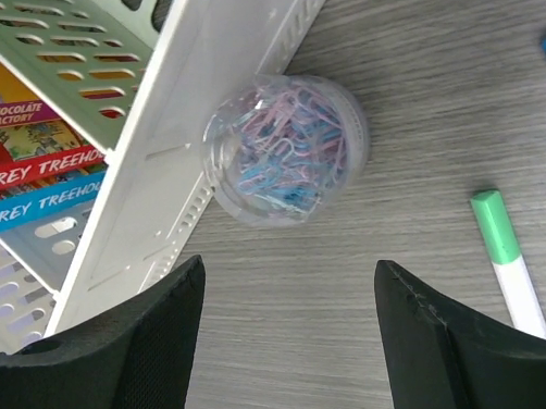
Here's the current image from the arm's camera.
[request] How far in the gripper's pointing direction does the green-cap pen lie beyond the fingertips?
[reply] 0.8in
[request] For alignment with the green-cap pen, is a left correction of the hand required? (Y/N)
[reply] N
